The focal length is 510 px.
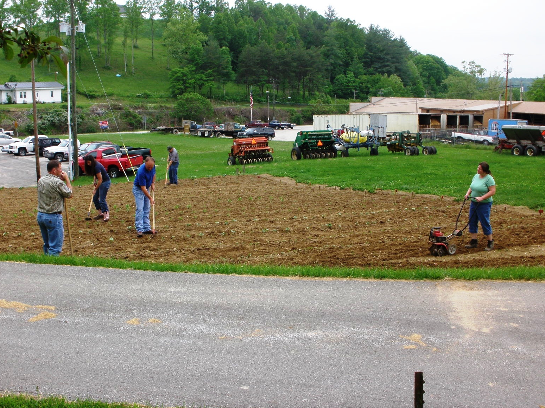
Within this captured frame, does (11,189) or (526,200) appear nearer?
(526,200)

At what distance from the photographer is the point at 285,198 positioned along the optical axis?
18.1m

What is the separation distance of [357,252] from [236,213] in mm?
5560

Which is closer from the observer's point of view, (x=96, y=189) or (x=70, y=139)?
(x=96, y=189)

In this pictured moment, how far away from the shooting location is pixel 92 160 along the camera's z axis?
13598mm

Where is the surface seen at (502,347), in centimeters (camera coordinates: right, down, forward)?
(246, 154, 546)

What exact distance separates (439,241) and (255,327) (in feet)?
18.4

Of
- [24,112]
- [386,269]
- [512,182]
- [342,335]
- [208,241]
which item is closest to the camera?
[342,335]

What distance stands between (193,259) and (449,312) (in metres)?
5.42

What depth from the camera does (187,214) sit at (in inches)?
600

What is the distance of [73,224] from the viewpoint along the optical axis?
13781 mm

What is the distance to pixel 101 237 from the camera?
12.3 m

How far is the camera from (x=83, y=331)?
19.1 feet

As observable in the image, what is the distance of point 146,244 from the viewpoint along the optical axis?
11.5 m

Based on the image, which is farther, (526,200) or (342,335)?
(526,200)

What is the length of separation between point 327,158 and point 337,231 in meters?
21.5

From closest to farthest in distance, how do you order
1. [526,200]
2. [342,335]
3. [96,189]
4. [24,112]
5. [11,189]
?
[342,335] → [96,189] → [526,200] → [11,189] → [24,112]

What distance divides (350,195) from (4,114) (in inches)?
2812

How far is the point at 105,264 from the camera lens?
8842 mm

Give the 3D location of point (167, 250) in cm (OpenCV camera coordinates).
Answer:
(-228, 100, 1108)

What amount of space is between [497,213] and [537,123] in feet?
213

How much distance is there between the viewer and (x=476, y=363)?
16.8 feet

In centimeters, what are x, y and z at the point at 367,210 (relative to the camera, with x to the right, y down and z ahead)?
(290, 21, 1560)
